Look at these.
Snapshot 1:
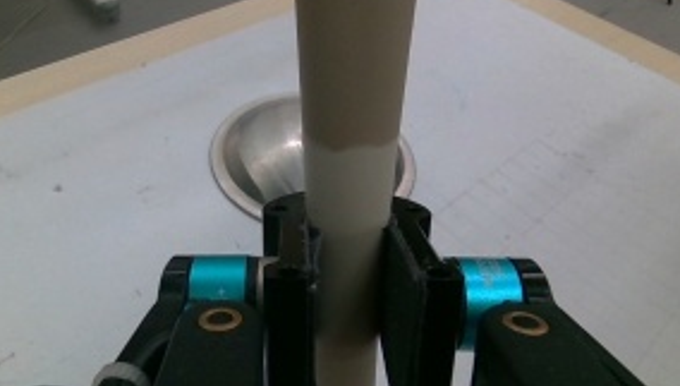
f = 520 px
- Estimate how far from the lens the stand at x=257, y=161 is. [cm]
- about 36.8 cm
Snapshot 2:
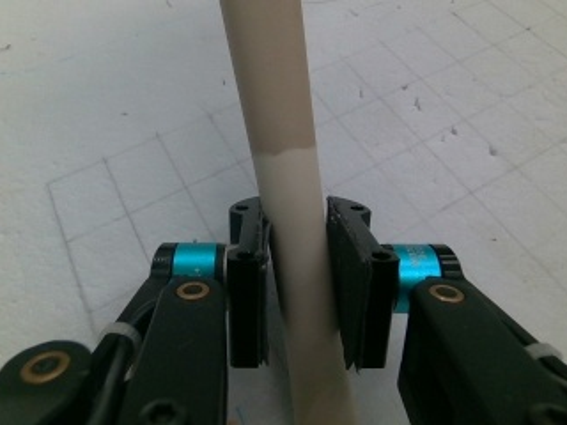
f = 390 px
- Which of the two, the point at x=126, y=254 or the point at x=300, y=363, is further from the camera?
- the point at x=126, y=254
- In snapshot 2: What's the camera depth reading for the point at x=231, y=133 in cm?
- about 13.5 cm
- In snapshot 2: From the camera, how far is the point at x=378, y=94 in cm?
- about 14.7 cm
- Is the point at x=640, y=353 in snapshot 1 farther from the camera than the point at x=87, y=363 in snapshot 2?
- yes
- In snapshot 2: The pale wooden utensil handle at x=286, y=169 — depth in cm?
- about 8.0 cm
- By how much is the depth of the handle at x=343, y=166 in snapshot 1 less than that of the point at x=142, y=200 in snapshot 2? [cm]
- 4.4 cm
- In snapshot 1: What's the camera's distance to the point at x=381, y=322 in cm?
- about 9.2 cm
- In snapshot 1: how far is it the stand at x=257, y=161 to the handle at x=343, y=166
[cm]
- about 29.7 cm
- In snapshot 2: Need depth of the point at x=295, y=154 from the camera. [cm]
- about 8.0 cm
